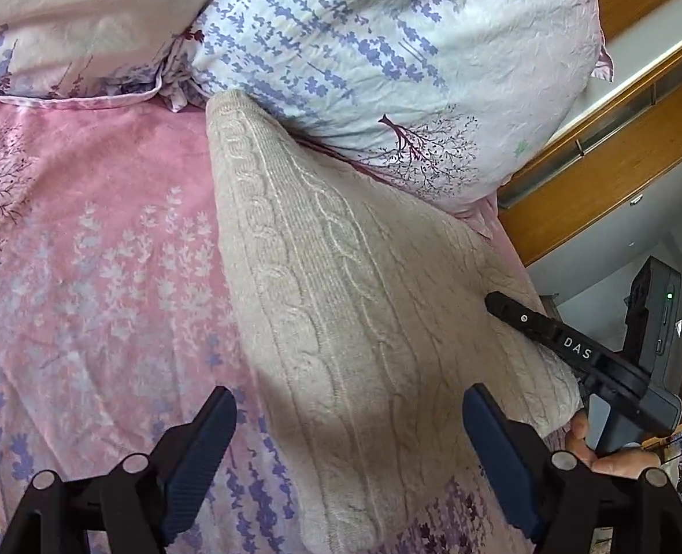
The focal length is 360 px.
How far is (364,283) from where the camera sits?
0.164 metres

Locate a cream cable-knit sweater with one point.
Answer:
[347,293]

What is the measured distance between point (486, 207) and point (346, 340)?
0.566 m

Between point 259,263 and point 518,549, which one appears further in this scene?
point 518,549

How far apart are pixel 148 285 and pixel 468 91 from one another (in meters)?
0.269

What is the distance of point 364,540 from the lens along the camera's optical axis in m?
0.103

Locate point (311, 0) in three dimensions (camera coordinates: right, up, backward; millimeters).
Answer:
(-19, 166, -165)

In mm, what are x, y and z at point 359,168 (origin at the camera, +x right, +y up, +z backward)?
(17, 100, -318)

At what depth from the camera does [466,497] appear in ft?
0.655

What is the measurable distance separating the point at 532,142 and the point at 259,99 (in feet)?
0.960

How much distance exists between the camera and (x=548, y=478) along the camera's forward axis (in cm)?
6.3

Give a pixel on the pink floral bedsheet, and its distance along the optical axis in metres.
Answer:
(64, 281), 0.115 metres

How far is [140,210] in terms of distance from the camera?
15.6 cm

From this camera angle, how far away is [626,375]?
16.5 cm

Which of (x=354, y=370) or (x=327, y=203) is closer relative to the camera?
(x=354, y=370)

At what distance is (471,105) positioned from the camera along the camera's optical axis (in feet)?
0.863

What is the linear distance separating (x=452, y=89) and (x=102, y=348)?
0.940 feet

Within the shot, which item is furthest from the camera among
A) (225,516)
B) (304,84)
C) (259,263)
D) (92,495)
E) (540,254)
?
(540,254)

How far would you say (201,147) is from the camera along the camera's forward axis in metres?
0.208
